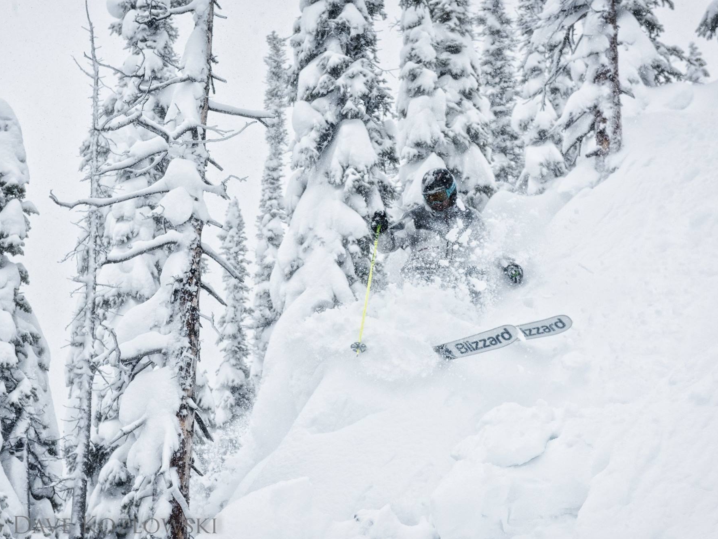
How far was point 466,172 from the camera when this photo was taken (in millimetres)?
15418

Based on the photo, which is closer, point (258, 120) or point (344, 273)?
point (258, 120)

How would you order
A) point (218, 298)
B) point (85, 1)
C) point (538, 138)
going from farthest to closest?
point (538, 138) > point (85, 1) > point (218, 298)

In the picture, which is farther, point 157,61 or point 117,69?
point 157,61

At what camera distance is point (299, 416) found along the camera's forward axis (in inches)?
286

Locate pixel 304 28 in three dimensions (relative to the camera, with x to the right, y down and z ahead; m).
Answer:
(-1.63, -7.16, 12.72)

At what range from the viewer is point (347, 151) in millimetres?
11506

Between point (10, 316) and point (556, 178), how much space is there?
58.5ft

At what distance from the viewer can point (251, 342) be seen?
24.0 metres

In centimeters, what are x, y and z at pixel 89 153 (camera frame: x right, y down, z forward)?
(-854, -369, 1323)

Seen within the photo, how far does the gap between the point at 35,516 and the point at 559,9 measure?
1944cm

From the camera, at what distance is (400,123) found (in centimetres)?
1567

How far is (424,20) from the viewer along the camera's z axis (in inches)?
594

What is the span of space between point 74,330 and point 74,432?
362cm

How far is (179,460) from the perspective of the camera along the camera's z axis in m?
6.03

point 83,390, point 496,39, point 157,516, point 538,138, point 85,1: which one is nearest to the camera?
point 157,516

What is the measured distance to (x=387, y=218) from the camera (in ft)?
34.8

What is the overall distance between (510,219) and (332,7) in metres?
8.05

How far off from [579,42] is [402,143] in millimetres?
5898

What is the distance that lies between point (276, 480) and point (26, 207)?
32.2 feet

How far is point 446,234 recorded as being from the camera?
10850 mm

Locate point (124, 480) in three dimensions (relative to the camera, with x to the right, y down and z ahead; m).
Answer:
(-4.70, 4.22, 8.41)

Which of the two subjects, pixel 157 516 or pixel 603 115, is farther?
pixel 603 115
